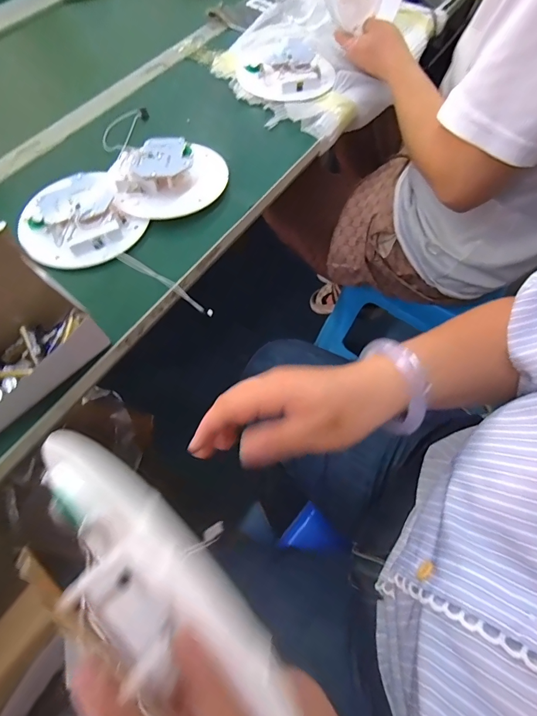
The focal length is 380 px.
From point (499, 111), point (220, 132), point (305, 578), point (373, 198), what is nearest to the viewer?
point (499, 111)

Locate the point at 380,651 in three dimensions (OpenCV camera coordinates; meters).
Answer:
(0.094, 0.249, 0.318)

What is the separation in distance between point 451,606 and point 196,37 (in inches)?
32.93

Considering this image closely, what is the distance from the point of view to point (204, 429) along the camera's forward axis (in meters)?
0.255

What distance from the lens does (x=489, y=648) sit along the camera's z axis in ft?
0.596

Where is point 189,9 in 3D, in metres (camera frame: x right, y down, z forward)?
(-0.165, -0.729, 0.784)

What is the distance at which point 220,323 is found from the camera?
1138mm

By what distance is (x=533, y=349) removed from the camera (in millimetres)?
262

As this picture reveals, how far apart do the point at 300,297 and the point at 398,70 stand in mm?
699

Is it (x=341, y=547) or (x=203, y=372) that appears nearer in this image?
(x=341, y=547)

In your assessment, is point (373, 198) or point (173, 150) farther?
point (373, 198)

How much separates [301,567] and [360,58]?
69.3 cm

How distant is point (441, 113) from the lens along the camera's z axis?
403 millimetres

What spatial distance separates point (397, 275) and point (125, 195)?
459 millimetres

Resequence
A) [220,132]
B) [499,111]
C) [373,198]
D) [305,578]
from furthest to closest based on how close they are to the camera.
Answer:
[373,198], [220,132], [305,578], [499,111]

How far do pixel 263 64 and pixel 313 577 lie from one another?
713 millimetres

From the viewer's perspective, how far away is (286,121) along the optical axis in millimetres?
526

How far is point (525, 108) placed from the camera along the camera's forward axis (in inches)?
13.79

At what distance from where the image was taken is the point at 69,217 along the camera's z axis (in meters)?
0.415

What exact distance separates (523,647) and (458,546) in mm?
51

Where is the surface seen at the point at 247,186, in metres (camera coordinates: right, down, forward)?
(-0.028, -0.221, 0.484)

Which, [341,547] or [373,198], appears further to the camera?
[373,198]

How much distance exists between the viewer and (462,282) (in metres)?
0.619
